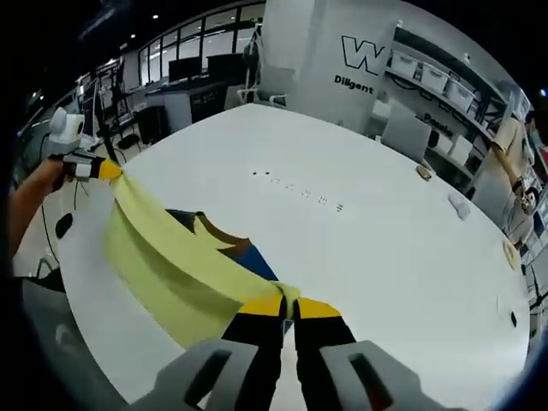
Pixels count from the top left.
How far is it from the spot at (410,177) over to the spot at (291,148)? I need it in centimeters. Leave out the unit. 47
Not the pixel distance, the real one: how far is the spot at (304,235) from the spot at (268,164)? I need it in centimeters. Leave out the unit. 26
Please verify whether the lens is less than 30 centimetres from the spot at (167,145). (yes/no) no
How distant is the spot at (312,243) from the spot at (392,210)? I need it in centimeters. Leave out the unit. 27
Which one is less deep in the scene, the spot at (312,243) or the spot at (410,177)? spot at (312,243)
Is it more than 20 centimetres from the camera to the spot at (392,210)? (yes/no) yes
